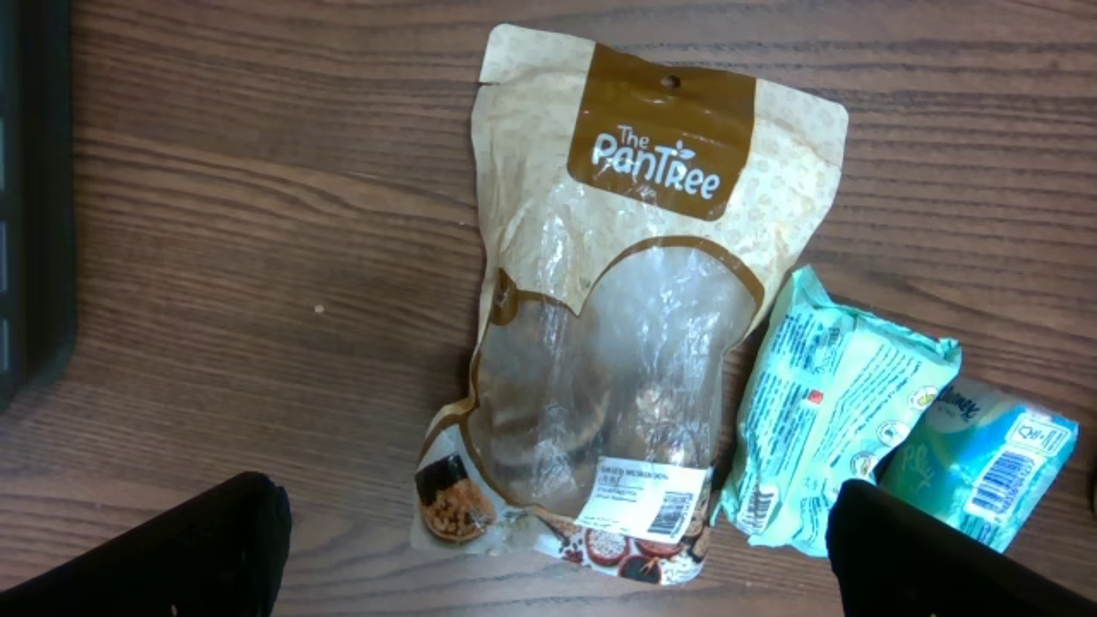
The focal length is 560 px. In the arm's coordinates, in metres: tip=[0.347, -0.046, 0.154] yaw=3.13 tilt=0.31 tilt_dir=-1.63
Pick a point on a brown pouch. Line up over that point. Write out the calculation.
Brown pouch: at (660, 168)
Spot straight below the gripper: (543, 351)
Offset right in the image ≈ 0.045 m
Offset up in the image ≈ 0.070 m
Image right, in the arm's axes = (cos(yaw), sin(yaw)) = (cos(3.13), sin(3.13)) = (-1.000, 0.012)
Image up, in the arm's axes = (-sin(yaw), cos(yaw)) = (-0.012, -1.000)
Move = offset right × image right + offset up × image up = 0.045 × (-1.000, 0.012) + 0.070 × (-0.012, -1.000) = (-0.046, -0.069) m
Goal = tip + move = (0.347, -0.046) + (-0.046, -0.069) = (0.301, -0.115) m
Length of the move = √((-0.046)² + (-0.069)²) = 0.083 m
Lined up before the move (within 0.02 m)? 0.083 ≥ 0.02, so no
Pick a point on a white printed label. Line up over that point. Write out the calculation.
White printed label: at (645, 494)
Spot straight below the gripper: (543, 351)
Offset right in the image ≈ 0.042 m
Offset up in the image ≈ -0.062 m
Image right, in the arm's axes = (cos(yaw), sin(yaw)) = (cos(3.13), sin(3.13)) = (-1.000, 0.012)
Image up, in the arm's axes = (-sin(yaw), cos(yaw)) = (-0.012, -1.000)
Move = offset right × image right + offset up × image up = 0.042 × (-1.000, 0.012) + (-0.062) × (-0.012, -1.000) = (-0.041, 0.063) m
Goal = tip + move = (0.347, -0.046) + (-0.041, 0.063) = (0.306, 0.017) m
Length of the move = √((-0.041)² + 0.063²) = 0.075 m
Lined up before the move (within 0.02 m)? 0.075 ≥ 0.02, so no
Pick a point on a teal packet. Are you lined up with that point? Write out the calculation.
Teal packet: at (851, 374)
Spot straight below the gripper: (543, 351)
Offset right in the image ≈ 0.125 m
Offset up in the image ≈ -0.011 m
Image right, in the arm's axes = (cos(yaw), sin(yaw)) = (cos(3.13), sin(3.13)) = (-1.000, 0.012)
Image up, in the arm's axes = (-sin(yaw), cos(yaw)) = (-0.012, -1.000)
Move = offset right × image right + offset up × image up = 0.125 × (-1.000, 0.012) + (-0.011) × (-0.012, -1.000) = (-0.125, 0.012) m
Goal = tip + move = (0.347, -0.046) + (-0.125, 0.012) = (0.222, -0.034) m
Length of the move = √((-0.125)² + 0.012²) = 0.126 m
Lined up (within 0.02 m)? 0.126 ≥ 0.02, so no
